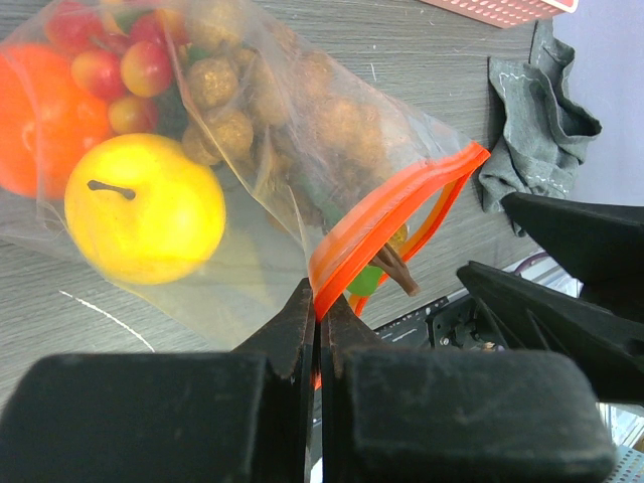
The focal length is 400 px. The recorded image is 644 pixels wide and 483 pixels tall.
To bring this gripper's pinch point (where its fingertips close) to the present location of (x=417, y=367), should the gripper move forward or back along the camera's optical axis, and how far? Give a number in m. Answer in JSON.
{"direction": "back", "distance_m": 0.116}

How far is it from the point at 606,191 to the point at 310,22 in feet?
1.806

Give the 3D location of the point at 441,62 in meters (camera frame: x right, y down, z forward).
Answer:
(0.139, -0.210, 0.454)

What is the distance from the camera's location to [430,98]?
1.471 feet

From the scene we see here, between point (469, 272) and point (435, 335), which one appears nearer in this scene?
point (469, 272)

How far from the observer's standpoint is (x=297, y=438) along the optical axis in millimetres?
62

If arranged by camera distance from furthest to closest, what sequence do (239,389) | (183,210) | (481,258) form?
1. (481,258)
2. (183,210)
3. (239,389)

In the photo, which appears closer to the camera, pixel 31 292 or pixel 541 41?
pixel 31 292

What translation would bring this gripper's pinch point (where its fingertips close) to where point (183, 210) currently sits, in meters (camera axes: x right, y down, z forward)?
(-0.077, -0.036, 0.078)

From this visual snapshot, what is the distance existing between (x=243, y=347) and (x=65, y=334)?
240 millimetres

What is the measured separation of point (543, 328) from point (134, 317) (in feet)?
0.870

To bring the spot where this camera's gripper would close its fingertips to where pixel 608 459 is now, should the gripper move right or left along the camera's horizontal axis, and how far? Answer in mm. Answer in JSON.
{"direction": "right", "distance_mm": 24}

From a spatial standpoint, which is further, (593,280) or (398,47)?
(398,47)

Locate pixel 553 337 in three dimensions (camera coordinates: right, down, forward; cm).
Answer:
(11.2, 4.5, 18.8)

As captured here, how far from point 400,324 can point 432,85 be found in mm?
276

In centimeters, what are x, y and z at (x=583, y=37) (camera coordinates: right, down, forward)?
(40.0, -31.5, 59.7)

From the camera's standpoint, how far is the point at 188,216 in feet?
0.749

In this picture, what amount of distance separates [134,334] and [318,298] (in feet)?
0.761

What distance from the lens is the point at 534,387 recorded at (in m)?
0.033

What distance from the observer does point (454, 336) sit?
0.496 meters

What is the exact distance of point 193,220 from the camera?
0.230 meters

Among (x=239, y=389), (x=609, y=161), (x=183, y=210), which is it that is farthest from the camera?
(x=609, y=161)

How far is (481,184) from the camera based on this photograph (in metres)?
0.516

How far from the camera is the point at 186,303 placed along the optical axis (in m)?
0.306

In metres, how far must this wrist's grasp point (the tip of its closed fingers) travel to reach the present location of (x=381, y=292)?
0.291

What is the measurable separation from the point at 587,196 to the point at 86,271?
0.721 m

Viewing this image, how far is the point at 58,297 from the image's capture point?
0.260 meters
